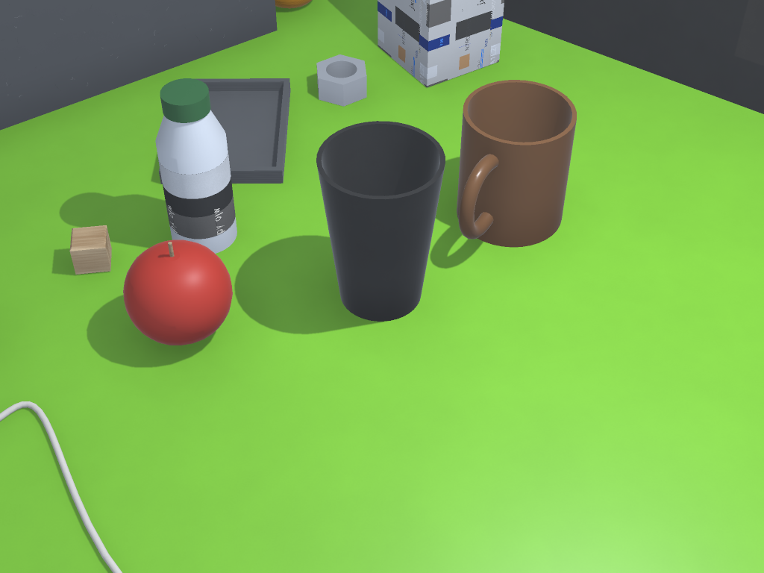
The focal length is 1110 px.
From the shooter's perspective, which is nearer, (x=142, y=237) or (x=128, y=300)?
(x=128, y=300)

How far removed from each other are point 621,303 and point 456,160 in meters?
0.182

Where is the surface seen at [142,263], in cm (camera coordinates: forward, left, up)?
(66.1, 14.3, 1.4)

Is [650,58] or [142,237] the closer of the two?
[142,237]

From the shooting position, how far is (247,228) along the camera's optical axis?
77.1cm

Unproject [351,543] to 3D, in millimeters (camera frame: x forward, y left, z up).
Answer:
(587, 16, -136)

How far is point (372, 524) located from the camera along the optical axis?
23.44 inches

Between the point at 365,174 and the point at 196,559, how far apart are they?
258 millimetres

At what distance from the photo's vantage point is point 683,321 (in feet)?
2.318

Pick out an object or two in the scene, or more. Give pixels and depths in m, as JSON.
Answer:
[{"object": "cube", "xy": [90, 249], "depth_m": 0.723}, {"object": "mug", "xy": [514, 168], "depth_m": 0.712}]

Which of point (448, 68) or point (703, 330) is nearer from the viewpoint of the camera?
point (703, 330)

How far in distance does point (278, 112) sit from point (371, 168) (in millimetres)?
200

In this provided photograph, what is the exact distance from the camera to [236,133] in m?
0.847

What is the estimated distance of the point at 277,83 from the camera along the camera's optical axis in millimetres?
885

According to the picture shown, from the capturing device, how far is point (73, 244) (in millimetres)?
725

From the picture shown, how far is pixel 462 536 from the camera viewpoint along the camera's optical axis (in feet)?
1.936

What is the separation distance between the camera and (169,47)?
90.6cm

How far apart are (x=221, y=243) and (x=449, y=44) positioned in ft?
0.873
